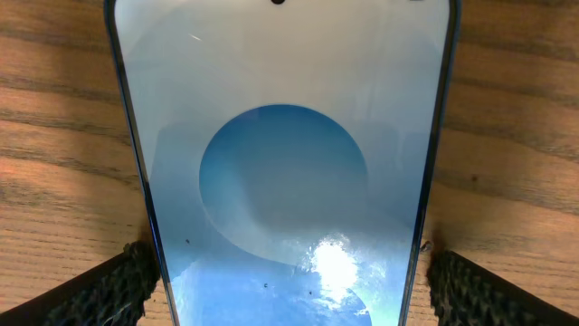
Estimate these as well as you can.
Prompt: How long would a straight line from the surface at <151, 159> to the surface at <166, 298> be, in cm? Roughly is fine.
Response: 6

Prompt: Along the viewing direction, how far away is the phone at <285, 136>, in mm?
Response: 70

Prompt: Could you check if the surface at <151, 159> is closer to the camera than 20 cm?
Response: Yes.

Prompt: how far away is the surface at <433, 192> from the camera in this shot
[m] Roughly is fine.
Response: 0.09

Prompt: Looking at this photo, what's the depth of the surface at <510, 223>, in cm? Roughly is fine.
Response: 9

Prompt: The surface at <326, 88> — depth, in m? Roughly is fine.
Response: 0.07

